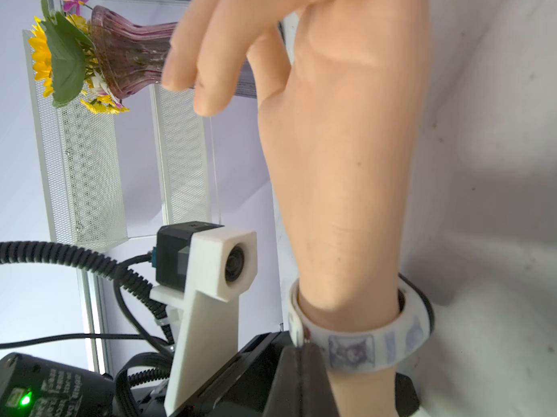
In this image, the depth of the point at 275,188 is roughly 11.5 centimeters.
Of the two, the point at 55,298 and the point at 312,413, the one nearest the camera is the point at 312,413.
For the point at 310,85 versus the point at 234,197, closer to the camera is the point at 310,85.
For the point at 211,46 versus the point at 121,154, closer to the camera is the point at 211,46.
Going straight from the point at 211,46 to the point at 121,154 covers 58.9 centimeters.
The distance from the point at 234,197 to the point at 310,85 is 58.0 centimeters.
